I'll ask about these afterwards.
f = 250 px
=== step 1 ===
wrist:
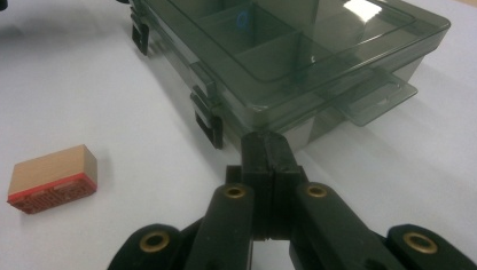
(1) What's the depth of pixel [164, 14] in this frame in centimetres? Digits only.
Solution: 16.5
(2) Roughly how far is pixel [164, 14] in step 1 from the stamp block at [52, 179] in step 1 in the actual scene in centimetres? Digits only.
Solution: 11.9
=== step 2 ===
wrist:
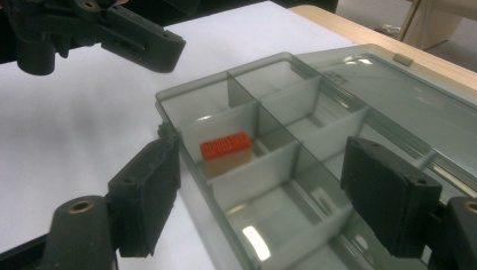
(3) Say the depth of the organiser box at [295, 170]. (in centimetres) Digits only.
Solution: 17.5
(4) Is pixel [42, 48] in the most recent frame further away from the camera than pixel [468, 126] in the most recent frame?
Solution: No
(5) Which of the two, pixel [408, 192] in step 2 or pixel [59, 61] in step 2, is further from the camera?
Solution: pixel [59, 61] in step 2
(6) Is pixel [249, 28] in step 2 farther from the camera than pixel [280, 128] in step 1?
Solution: Yes
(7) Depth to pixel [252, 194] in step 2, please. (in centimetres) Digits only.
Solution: 17.1
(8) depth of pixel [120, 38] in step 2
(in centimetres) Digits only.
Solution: 12.6
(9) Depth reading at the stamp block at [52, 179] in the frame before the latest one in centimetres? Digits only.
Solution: 12.5
